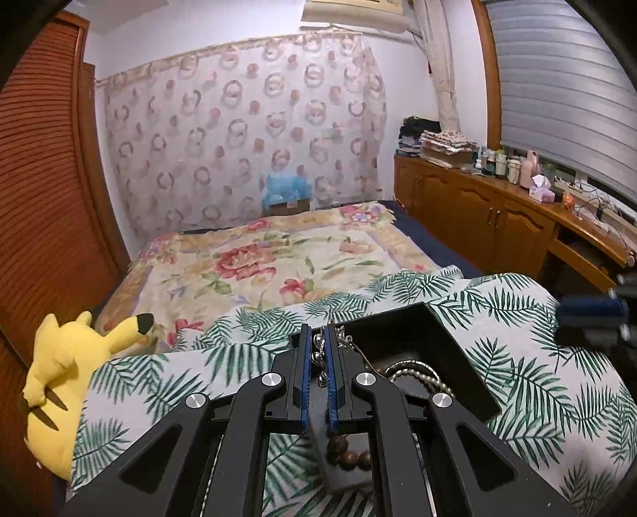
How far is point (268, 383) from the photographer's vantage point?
2.95 inches

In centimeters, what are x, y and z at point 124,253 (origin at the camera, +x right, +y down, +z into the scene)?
(-169.1, -15.1, 164.2)

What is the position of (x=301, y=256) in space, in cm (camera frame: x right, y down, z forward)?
(-6.7, -5.8, 98.1)

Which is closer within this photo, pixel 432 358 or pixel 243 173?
pixel 432 358

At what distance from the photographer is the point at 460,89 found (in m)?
1.309

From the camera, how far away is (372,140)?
70.77 inches

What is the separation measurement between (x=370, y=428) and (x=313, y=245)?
0.991m

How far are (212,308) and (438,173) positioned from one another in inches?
63.73

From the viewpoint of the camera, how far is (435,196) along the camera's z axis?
5.169ft

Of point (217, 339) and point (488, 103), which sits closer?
point (217, 339)

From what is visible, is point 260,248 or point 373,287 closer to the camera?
point 373,287

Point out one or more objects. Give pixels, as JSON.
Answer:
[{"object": "silver bead chain", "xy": [414, 374]}]

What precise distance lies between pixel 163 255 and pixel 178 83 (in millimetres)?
1377

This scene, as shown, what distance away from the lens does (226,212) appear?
1851 millimetres

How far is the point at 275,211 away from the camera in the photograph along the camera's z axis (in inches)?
68.80

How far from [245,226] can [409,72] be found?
1930mm

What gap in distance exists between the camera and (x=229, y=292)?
80.5 centimetres

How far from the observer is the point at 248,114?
1510mm
